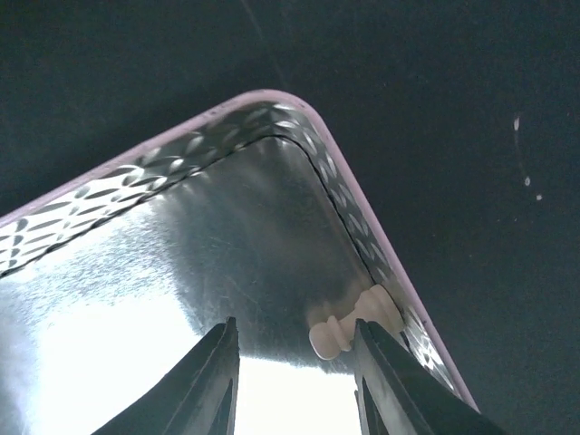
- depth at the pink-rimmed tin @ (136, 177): 101 millimeters
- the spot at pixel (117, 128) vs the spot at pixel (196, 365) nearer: The spot at pixel (196, 365)
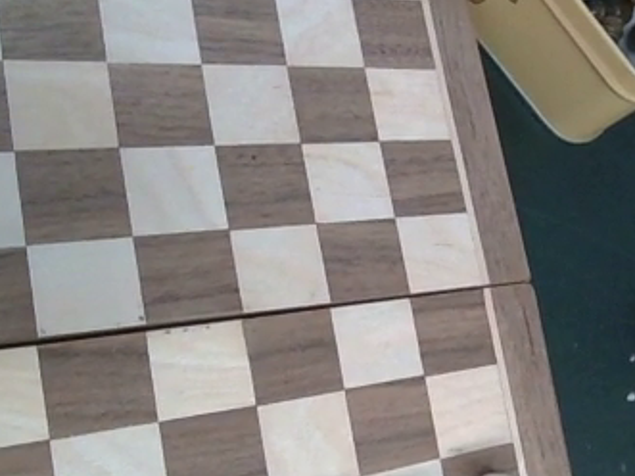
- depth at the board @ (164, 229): 247 millimeters
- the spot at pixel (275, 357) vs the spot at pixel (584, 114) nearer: The spot at pixel (275, 357)
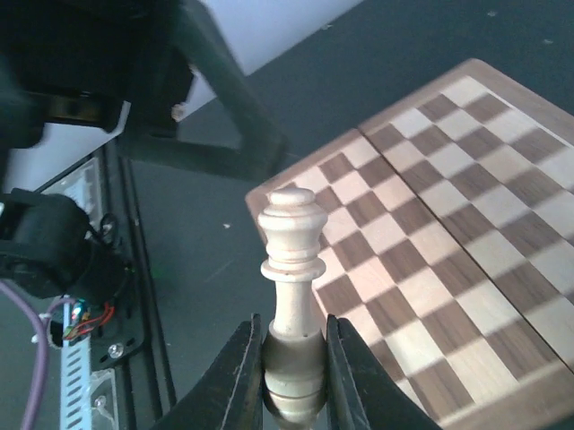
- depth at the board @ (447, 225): 285 millimeters
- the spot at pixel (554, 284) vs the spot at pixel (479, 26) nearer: The spot at pixel (554, 284)
